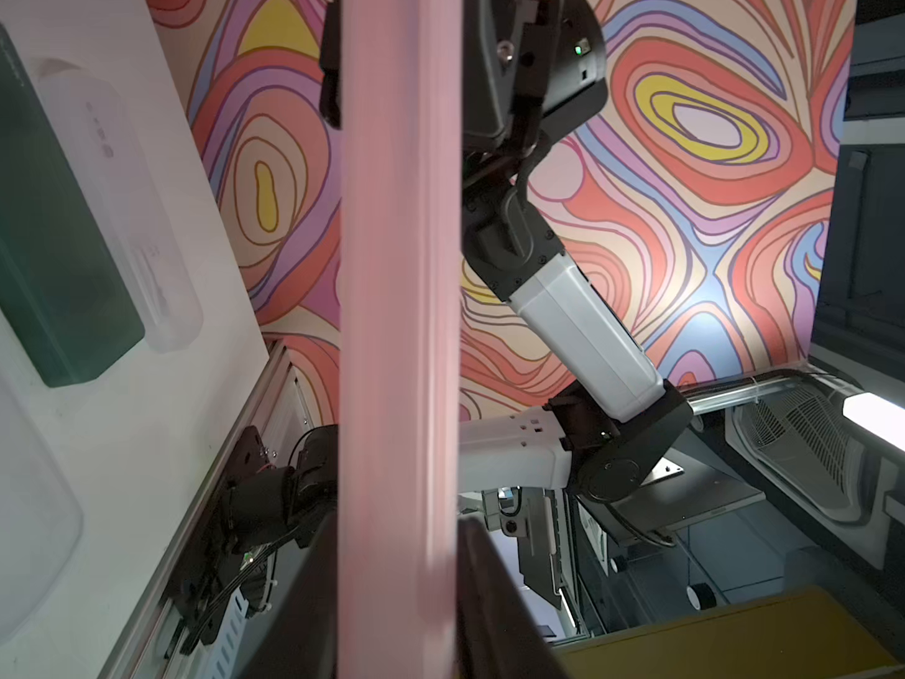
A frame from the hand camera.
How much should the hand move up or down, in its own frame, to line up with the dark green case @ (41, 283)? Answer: down by 0.026 m
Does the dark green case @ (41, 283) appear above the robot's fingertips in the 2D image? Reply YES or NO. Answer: YES
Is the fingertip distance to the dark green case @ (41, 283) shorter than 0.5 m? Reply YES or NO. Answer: YES
